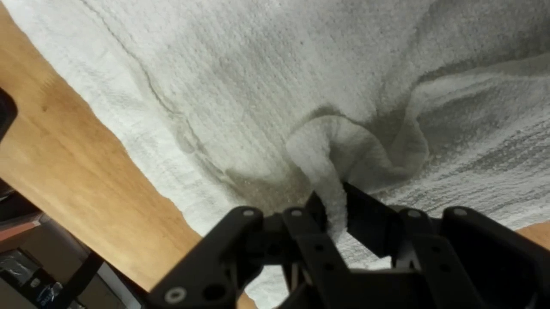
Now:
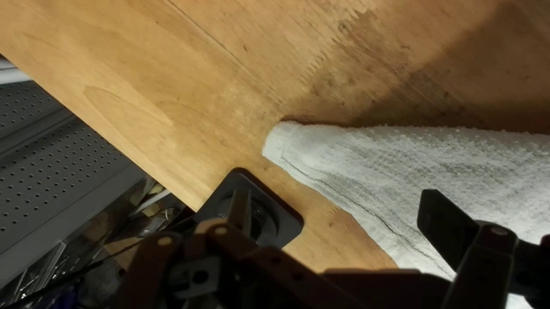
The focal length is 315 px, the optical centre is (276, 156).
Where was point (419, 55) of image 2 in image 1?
out of view
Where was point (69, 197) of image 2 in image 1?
out of view
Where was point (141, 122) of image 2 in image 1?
out of view
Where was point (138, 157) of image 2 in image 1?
out of view
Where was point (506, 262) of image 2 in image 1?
on the gripper
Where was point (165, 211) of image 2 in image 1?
hidden
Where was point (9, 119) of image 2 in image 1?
out of view
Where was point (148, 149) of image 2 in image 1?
out of view
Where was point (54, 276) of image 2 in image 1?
out of view
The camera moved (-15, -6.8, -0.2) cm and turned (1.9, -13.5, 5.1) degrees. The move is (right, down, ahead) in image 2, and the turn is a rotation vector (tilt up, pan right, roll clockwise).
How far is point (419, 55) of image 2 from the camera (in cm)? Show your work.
In image 1: out of view, so can't triangulate
Depth ~ 17.5 cm
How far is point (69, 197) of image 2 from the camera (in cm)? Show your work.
In image 1: out of view, so can't triangulate
Depth ~ 84.0 cm
